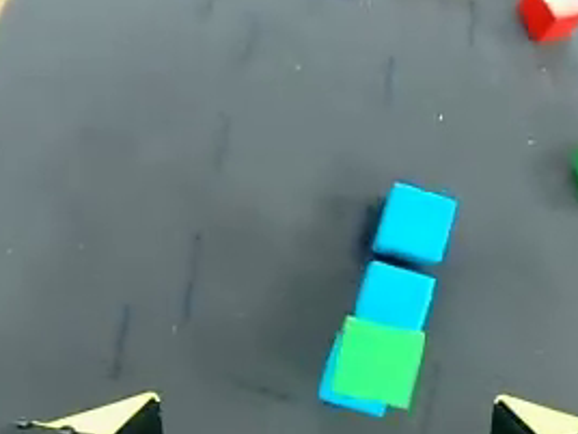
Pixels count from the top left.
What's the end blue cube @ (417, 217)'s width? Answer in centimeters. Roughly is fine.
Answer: Roughly 3 cm.
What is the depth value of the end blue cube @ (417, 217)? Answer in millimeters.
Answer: Roughly 201 mm.
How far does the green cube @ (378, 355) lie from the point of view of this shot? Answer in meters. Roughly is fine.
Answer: Roughly 0.16 m.
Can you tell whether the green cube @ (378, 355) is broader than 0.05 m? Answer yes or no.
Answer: No.
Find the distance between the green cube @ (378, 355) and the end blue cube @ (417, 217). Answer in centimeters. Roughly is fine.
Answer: Roughly 7 cm.
